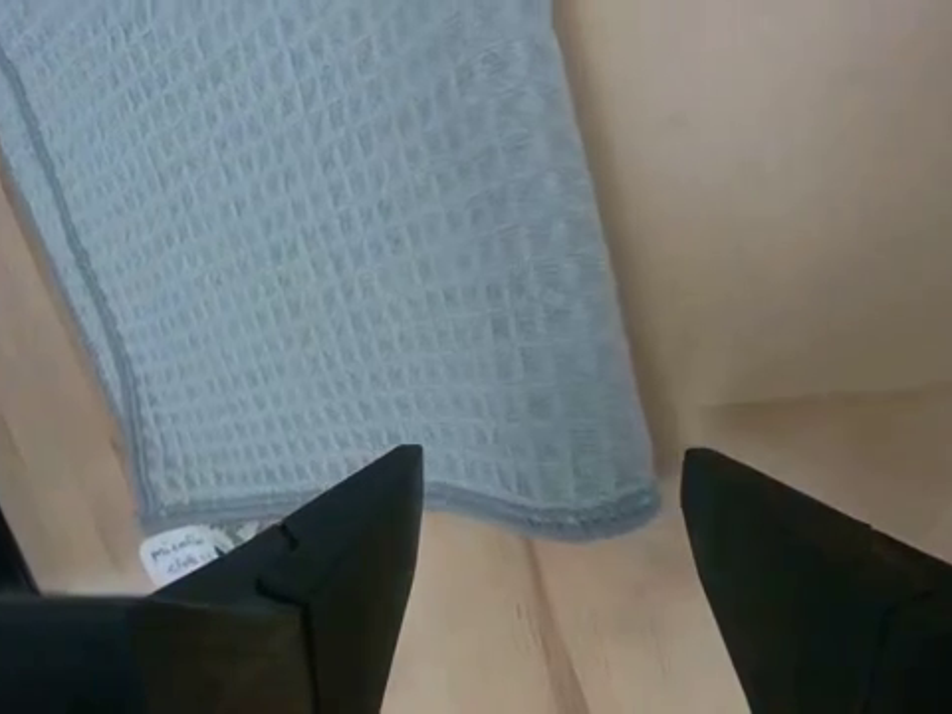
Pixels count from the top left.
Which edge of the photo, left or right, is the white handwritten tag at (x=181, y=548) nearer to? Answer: Left
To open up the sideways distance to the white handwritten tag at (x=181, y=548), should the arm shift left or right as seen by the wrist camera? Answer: Right
